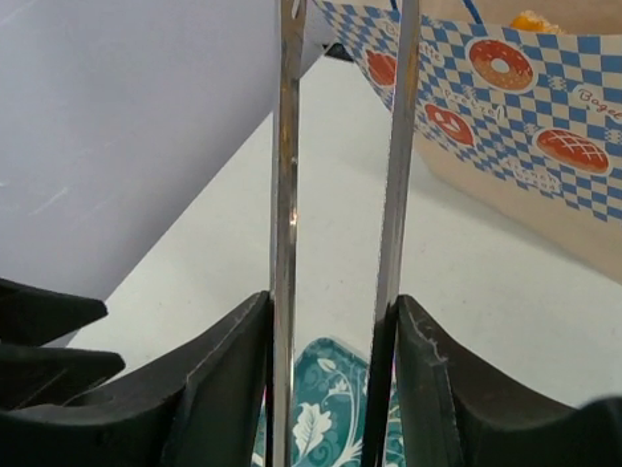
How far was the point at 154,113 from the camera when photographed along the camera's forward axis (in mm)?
796

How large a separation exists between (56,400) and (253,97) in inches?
25.29

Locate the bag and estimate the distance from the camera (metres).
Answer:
(593,121), 0.314 metres

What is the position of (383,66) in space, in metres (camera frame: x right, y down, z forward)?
(0.063, -0.142, 0.444)

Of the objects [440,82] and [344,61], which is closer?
[440,82]

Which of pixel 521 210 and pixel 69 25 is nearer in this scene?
pixel 521 210

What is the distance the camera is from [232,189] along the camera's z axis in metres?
0.81

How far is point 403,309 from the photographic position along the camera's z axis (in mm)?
129

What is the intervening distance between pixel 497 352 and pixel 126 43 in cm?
62.5

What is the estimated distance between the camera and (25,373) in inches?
13.21

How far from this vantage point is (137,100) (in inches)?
30.46

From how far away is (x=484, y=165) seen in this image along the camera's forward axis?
18.02 inches

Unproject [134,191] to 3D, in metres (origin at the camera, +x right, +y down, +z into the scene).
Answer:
(-0.268, -0.063, 0.819)

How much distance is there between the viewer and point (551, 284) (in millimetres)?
485

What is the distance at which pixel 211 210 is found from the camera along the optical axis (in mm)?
804

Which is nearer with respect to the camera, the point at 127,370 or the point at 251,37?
the point at 127,370

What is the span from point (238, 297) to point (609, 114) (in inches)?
19.30

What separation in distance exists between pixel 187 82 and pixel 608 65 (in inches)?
25.83
